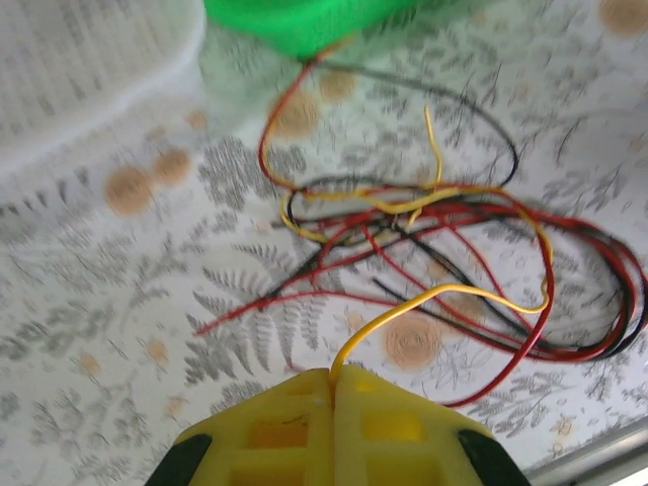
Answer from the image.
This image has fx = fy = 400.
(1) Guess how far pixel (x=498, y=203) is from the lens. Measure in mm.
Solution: 285 mm.
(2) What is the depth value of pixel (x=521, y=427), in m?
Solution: 0.27 m.
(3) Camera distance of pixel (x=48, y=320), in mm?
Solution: 316 mm.
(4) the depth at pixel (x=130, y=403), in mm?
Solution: 302 mm.
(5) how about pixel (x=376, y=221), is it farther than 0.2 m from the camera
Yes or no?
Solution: Yes.
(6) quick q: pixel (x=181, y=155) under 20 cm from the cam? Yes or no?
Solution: No.
